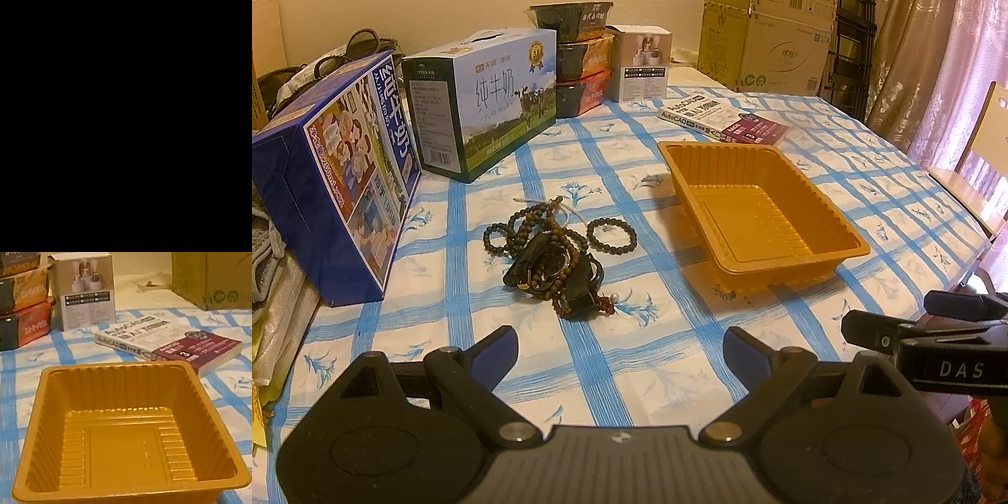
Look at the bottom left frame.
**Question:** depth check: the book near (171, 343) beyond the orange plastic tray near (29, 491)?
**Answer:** yes

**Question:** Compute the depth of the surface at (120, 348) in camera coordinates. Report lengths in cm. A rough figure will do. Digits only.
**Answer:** 72

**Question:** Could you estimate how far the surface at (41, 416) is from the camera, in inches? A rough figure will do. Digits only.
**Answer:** 15

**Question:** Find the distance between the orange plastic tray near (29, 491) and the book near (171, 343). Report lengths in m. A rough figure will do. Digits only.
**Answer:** 0.48

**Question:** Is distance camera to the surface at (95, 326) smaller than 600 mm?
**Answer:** no

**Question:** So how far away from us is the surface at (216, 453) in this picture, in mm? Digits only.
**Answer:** 349

